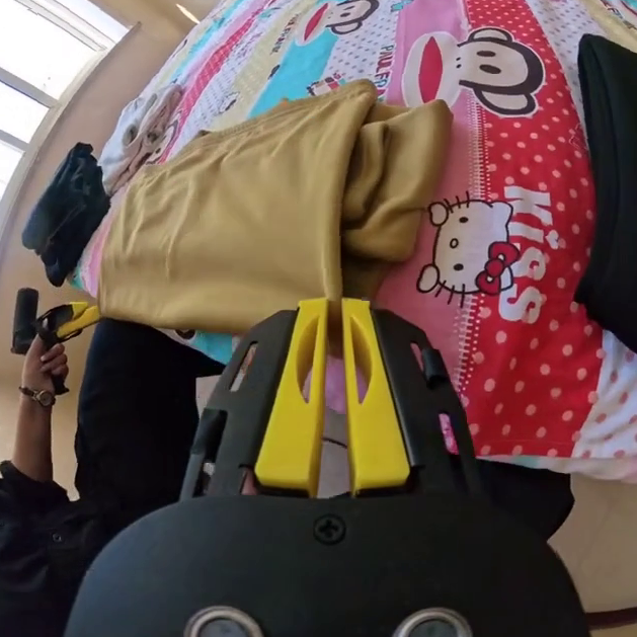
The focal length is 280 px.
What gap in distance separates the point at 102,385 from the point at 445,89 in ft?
2.118

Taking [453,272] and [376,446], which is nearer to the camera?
[376,446]

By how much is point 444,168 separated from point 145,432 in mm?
534

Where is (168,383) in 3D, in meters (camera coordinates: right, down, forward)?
(-0.273, 0.118, 0.469)

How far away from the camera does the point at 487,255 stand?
167mm

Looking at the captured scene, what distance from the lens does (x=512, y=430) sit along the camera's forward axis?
0.490 feet

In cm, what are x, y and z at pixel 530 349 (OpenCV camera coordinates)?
(13.2, 2.1, 14.7)

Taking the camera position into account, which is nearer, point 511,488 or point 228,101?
point 511,488

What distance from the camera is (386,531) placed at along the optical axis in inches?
1.74

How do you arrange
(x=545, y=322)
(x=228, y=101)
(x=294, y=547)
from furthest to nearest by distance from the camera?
1. (x=228, y=101)
2. (x=545, y=322)
3. (x=294, y=547)

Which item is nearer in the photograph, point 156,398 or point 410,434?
point 410,434

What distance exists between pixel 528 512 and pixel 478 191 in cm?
24.4

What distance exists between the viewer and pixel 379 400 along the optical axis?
77 millimetres

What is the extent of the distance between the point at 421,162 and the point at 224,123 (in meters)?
0.378

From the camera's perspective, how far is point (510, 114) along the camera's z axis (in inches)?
7.05

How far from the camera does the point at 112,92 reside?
38.00 inches

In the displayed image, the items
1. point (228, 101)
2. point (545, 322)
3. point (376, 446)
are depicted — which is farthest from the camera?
point (228, 101)

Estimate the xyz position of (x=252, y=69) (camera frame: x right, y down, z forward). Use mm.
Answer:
(-132, -477, 411)

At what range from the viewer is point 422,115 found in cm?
18.3

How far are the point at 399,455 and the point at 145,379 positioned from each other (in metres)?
0.503

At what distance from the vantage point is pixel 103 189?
1.962 feet

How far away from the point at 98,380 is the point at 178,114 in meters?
0.596

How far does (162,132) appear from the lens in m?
0.541
